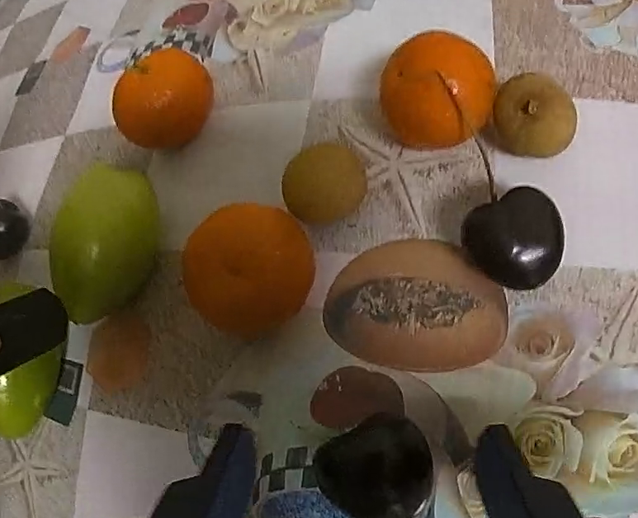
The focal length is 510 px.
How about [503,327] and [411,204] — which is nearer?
[503,327]

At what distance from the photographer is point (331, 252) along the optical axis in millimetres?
157

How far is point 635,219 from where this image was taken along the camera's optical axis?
0.130 meters

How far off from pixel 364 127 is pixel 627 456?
133 millimetres

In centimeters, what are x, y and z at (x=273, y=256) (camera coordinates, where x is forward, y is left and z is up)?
(13.1, 1.2, 0.1)

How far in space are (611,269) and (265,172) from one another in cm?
11.8

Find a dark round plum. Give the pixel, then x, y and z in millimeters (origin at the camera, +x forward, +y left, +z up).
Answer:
(374, 468), at (108, -12, -48)

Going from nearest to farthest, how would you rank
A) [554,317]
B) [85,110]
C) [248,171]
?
[554,317] → [248,171] → [85,110]

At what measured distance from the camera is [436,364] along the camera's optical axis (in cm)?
13.4

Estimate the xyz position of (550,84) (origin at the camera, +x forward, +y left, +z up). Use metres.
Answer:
(0.131, -0.066, 0.052)

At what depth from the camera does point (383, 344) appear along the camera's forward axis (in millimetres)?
141

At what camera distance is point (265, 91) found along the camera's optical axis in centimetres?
19.2

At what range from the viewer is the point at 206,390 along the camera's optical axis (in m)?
0.153

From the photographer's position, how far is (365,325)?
0.476 feet

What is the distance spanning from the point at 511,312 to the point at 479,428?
3.4cm

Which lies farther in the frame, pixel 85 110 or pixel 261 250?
pixel 85 110

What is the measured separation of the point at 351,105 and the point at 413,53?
0.135 ft

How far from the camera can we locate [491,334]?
0.133m
